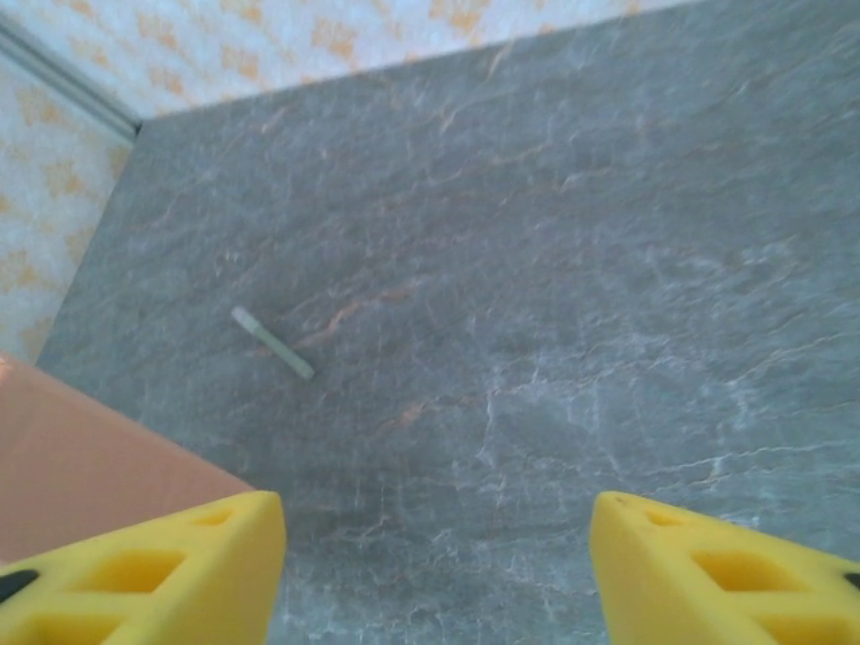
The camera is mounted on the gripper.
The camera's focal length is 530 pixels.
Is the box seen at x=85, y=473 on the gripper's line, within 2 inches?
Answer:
Nope.
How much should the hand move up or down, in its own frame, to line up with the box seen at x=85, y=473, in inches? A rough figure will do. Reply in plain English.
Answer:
The gripper should go 1 inch down.
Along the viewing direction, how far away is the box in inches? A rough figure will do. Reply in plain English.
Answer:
That's 6 inches.
